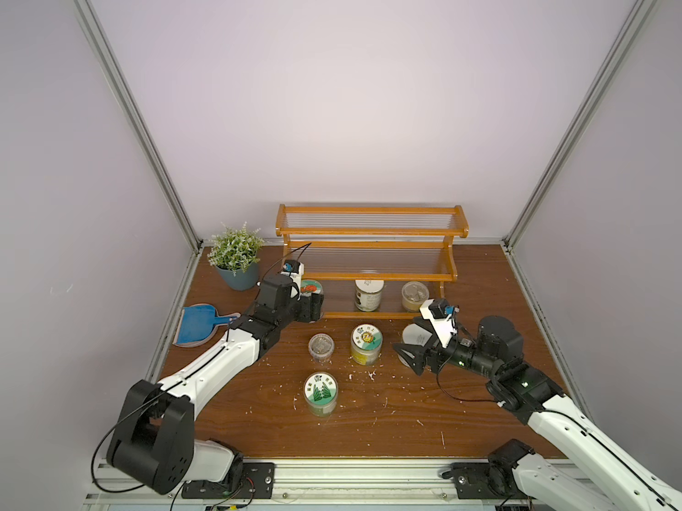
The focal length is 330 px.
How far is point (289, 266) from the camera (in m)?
0.76
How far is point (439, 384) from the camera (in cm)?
62.4
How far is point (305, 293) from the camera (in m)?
0.87
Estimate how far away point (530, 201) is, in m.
1.11
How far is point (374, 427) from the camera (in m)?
0.82
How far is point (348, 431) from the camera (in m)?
0.82
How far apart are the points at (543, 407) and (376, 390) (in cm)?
44.1
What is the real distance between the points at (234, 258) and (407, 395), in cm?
62.8
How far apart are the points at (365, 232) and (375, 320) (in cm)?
30.4
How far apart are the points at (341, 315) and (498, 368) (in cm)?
52.8
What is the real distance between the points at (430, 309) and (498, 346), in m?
0.13
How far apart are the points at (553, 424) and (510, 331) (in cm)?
14.5
